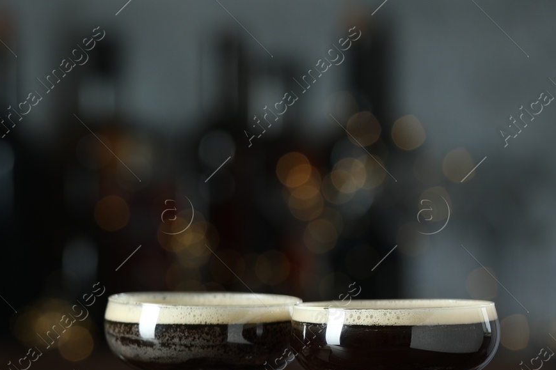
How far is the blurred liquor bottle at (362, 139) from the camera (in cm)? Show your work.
Edges: (355, 19), (367, 298)
True span ≈ 21.3 cm
Apparent span = √((367 − 355)² + (298 − 19)²) = 279 px
Focal length ≈ 2690 px
Depth = focal length × true span ÷ apparent span = 2690 × 21.3 ÷ 279 = 205.4 cm
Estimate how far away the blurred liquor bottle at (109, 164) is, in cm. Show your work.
Edges: (99, 38), (109, 291)
True span ≈ 19.6 cm
Apparent span = √((109 − 99)² + (291 − 38)²) = 253 px
Depth = focal length × true span ÷ apparent span = 2690 × 19.6 ÷ 253 = 208.4 cm
